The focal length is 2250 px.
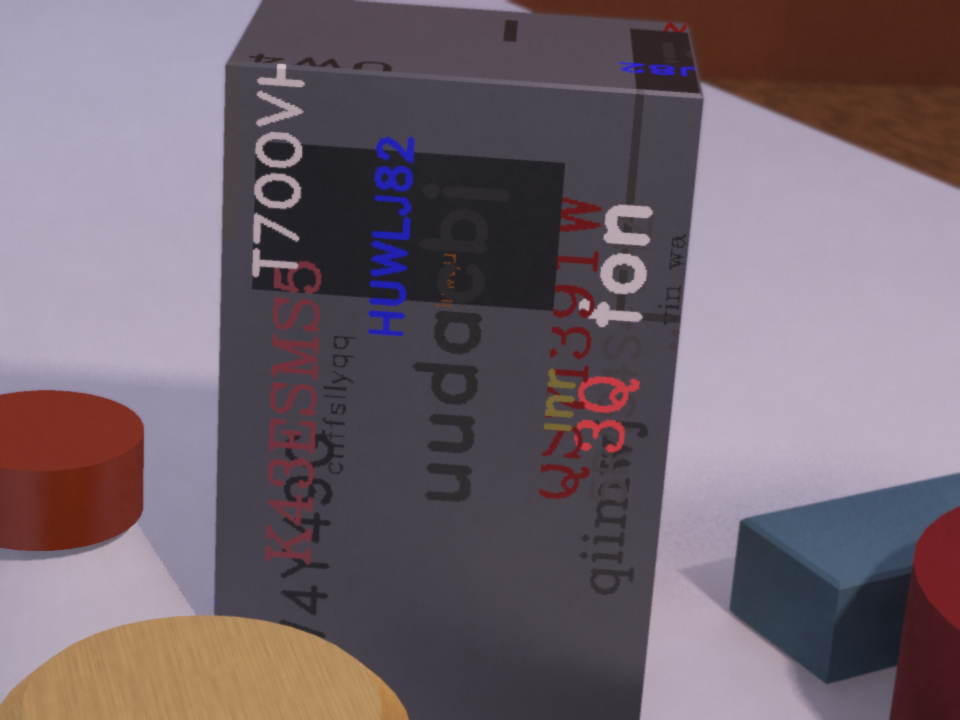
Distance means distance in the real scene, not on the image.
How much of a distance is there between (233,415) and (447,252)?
60mm

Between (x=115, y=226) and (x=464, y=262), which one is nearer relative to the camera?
(x=464, y=262)

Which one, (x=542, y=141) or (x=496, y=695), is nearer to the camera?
(x=542, y=141)

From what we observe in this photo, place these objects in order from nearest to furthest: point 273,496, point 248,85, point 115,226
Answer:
point 248,85 → point 273,496 → point 115,226

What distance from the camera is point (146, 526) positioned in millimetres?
624

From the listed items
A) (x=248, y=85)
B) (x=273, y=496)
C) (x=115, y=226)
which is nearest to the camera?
(x=248, y=85)

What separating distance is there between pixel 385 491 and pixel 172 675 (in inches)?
8.10

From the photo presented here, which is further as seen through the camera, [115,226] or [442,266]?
[115,226]

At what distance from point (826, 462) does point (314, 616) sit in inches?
9.38

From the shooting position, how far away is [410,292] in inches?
18.71

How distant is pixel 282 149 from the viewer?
18.29 inches

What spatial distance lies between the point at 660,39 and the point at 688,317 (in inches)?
12.27

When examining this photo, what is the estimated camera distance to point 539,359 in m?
0.480

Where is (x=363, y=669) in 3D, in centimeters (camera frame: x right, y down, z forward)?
(-1.5, 4.0, 29.3)

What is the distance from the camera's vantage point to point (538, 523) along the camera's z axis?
494 millimetres

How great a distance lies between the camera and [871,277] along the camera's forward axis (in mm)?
856

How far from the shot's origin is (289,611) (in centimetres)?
50.5

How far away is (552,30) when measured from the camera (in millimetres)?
500

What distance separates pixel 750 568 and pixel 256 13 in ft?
0.651

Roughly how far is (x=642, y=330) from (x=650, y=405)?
0.69 inches

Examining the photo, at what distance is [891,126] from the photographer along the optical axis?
3693 millimetres

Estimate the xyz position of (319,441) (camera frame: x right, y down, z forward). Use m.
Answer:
(-0.035, 0.018, 0.489)

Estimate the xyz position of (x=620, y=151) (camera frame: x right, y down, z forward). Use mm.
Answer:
(29, -43, 462)
